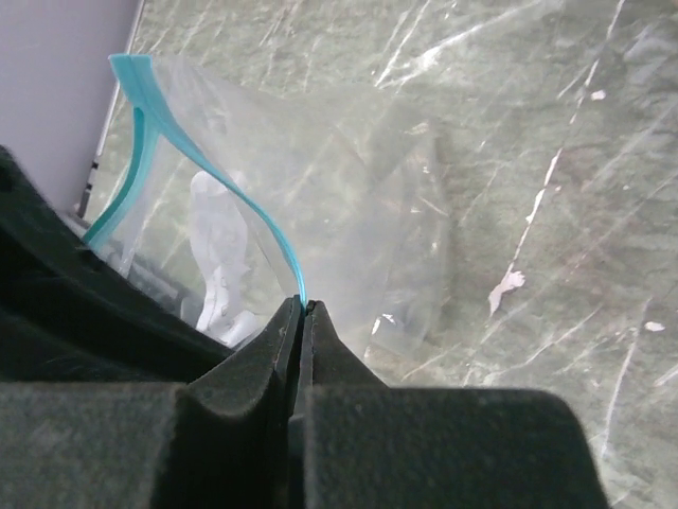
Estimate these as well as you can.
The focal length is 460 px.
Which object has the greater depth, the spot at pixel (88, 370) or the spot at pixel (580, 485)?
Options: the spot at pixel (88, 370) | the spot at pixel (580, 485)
the spot at pixel (88, 370)
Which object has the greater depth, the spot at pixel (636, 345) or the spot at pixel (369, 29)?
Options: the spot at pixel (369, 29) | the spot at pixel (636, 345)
the spot at pixel (369, 29)
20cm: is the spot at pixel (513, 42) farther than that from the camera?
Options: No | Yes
Yes
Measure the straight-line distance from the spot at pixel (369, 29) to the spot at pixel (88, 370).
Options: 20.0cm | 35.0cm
35.0cm
